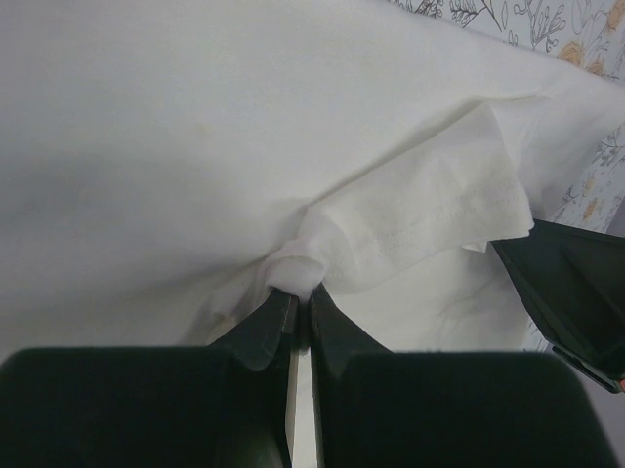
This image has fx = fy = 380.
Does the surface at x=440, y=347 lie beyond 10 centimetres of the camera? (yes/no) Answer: yes
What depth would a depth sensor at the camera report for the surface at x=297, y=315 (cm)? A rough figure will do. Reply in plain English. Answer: I'd estimate 10 centimetres.
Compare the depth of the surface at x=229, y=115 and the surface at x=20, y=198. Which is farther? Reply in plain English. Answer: The surface at x=229, y=115 is further away.
